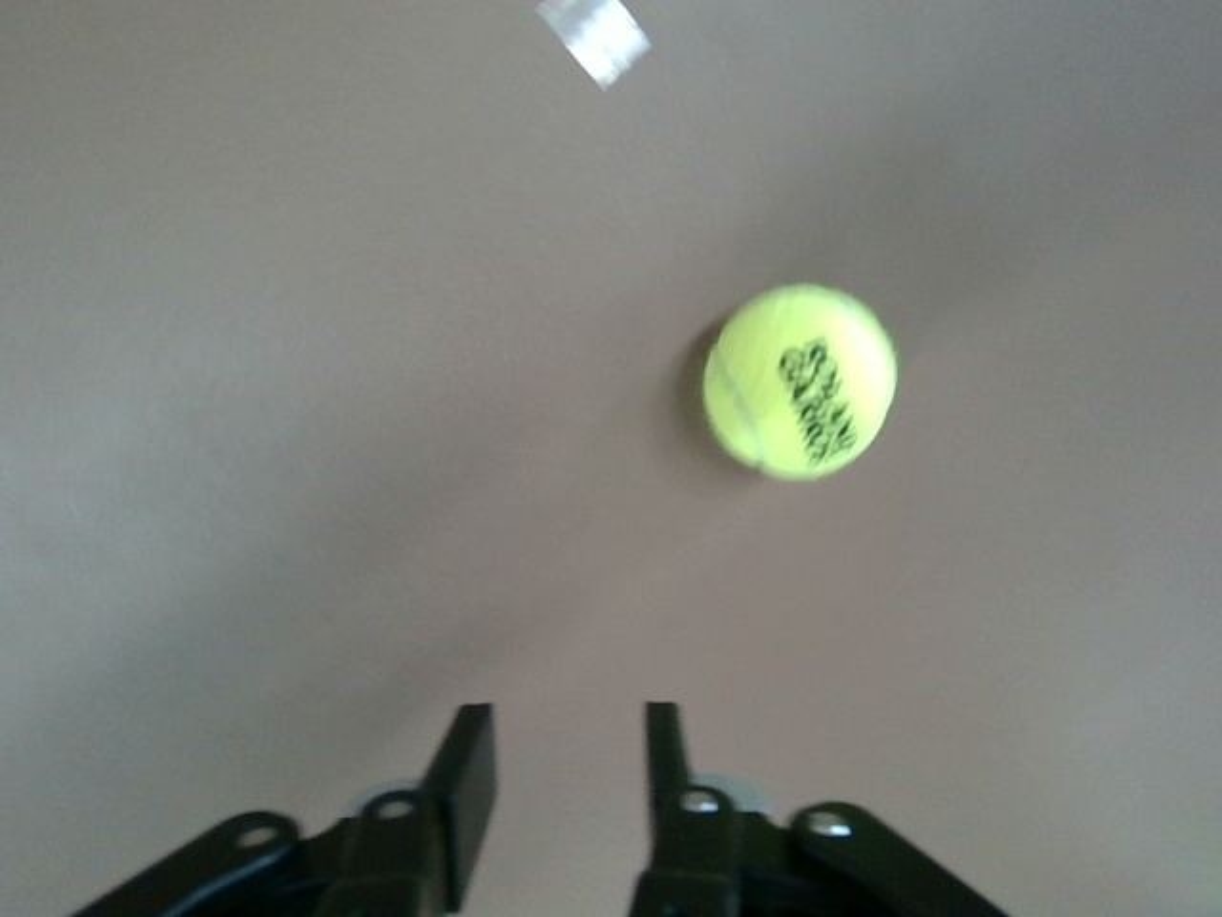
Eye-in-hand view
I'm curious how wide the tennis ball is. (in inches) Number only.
2.5
